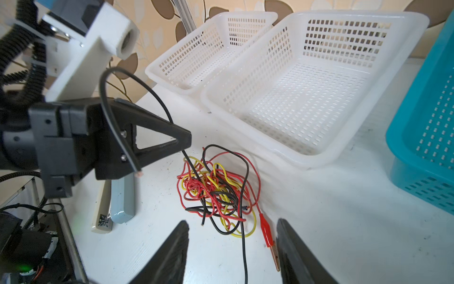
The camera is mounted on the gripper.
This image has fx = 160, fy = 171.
Q1. Suppose you drive the end effector forward by 700 mm. Would you still come up short of the white basket at (298,92)?
A1. no

Q2. Which way and how far, horizontally and vertically, to line the fingers up with the white basket at (298,92)?
A2. 165 mm to the right; 7 mm up

